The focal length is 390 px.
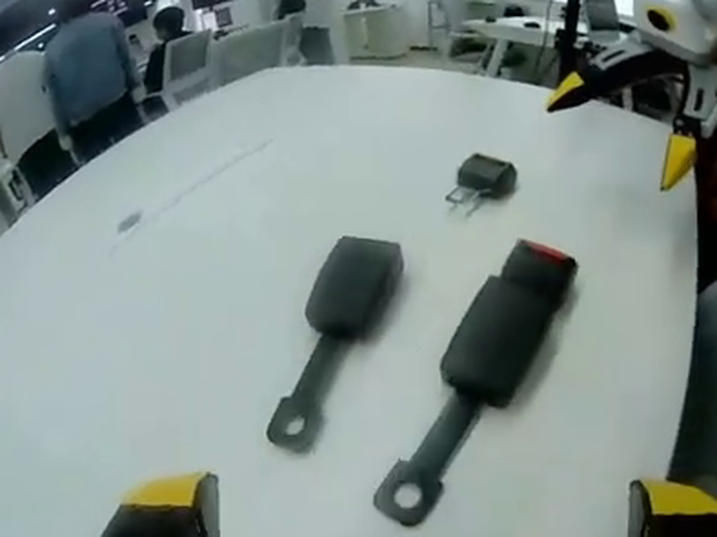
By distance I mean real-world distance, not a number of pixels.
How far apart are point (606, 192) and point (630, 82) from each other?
0.124 metres

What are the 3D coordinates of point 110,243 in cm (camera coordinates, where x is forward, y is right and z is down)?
(39.6, -30.3, -3.5)

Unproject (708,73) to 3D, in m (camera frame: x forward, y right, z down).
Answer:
(0.191, 0.285, -0.177)

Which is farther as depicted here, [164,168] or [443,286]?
[164,168]

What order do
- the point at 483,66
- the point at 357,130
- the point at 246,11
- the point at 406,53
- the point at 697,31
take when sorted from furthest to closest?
1. the point at 406,53
2. the point at 246,11
3. the point at 483,66
4. the point at 357,130
5. the point at 697,31

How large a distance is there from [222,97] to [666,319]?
0.914 metres

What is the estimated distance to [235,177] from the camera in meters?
0.452

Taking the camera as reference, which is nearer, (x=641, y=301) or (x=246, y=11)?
(x=641, y=301)

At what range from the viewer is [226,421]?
0.214m

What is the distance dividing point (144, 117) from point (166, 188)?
4.813ft

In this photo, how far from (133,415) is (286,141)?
408 mm

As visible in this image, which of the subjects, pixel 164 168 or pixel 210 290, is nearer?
pixel 210 290

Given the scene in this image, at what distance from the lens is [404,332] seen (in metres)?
0.246

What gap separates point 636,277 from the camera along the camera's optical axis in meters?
0.249

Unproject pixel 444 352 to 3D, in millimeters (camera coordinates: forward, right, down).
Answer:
(230, 53, 52)

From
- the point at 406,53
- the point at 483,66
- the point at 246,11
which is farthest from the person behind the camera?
the point at 406,53

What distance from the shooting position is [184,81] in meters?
1.544

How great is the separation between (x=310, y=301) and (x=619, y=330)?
215 millimetres

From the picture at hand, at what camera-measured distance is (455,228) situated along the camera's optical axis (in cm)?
31.8

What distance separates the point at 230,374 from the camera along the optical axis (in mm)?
240

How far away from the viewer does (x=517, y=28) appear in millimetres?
1691

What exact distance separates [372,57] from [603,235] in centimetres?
425.7

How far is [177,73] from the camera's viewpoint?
1.508 m
